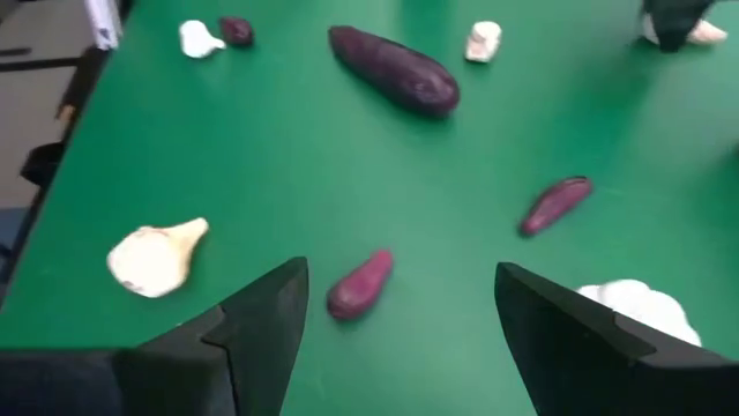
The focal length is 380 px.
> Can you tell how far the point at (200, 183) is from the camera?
approx. 0.305 m
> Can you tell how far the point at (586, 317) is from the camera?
approx. 0.072 m
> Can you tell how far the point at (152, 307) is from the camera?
approx. 0.254 m
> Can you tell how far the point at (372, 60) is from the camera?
approx. 0.327 m
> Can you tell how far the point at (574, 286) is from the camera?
approx. 0.243 m
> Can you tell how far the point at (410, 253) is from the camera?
approx. 0.262 m
